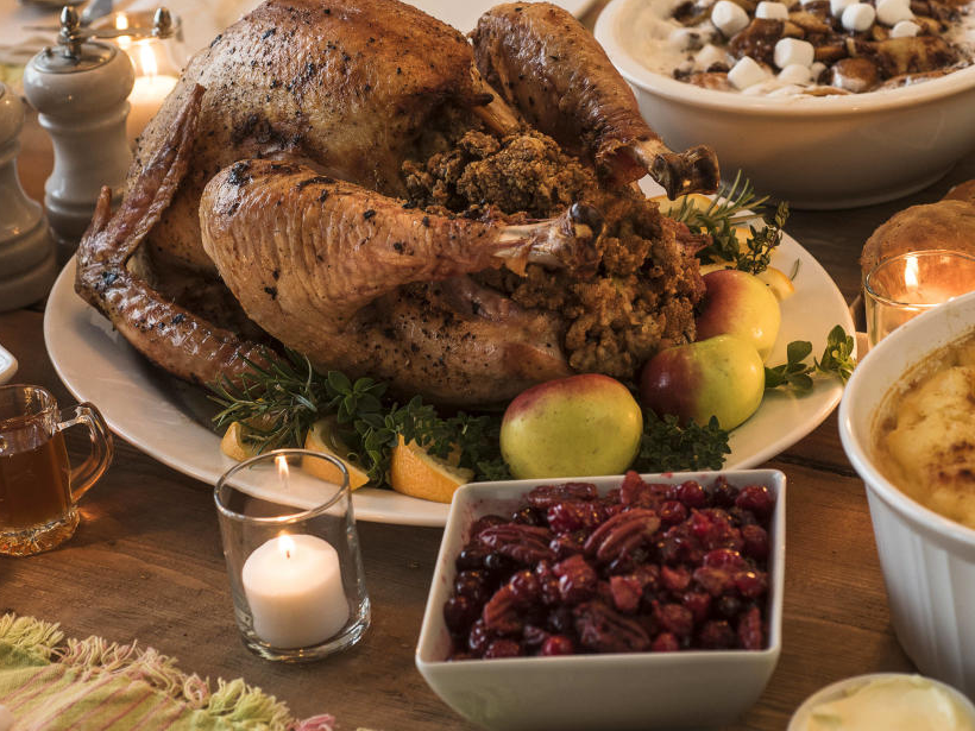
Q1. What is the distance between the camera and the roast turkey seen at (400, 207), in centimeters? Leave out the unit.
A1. 91.4

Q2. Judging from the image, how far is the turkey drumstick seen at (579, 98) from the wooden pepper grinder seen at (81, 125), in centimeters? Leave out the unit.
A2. 34.4

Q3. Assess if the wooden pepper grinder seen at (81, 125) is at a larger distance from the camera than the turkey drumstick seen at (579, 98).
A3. yes

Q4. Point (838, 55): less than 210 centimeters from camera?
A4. yes

